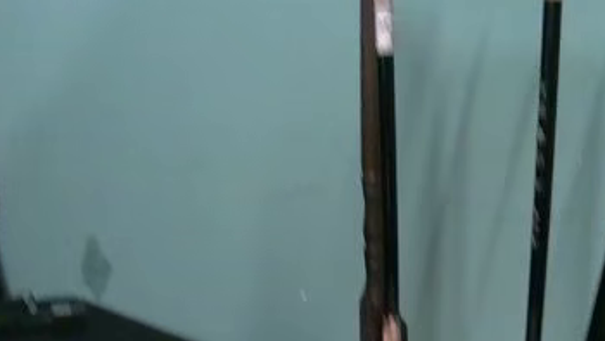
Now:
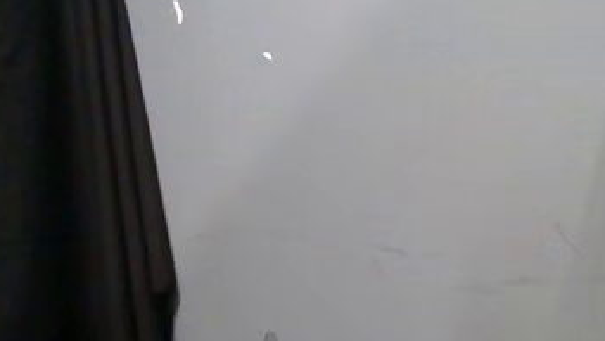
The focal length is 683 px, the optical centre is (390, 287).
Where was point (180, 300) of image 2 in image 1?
out of view
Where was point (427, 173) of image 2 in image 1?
[226, 86]
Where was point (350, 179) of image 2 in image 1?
[155, 87]
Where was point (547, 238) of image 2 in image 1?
[328, 151]
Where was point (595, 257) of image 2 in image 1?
hidden
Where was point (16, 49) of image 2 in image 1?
out of view
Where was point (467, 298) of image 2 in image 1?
[265, 204]
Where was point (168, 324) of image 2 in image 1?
out of view
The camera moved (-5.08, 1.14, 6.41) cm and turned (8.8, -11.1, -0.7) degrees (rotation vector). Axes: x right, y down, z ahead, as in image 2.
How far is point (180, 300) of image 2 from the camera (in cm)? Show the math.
In image 1: out of view, so can't triangulate
Depth by eye ≈ 89.3 cm
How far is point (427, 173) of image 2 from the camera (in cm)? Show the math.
In image 1: (226, 86)
Lens distortion: small
With the camera's turn undone = (226, 86) rotated by (-8.8, 11.1, 0.7) degrees = (366, 199)
Shift in x = 366 - 427 = -61 px
Pixels from centre = 366 - 390 = -24 px
Depth = (focal length * move right - pixels from centre * move ahead) / shift = (683 * (-5.08) - (-24) * 6.41) / (-61) = (-3469.64 - (-153.84)) / (-61) = -3315.8 / (-61) = 54.4 cm
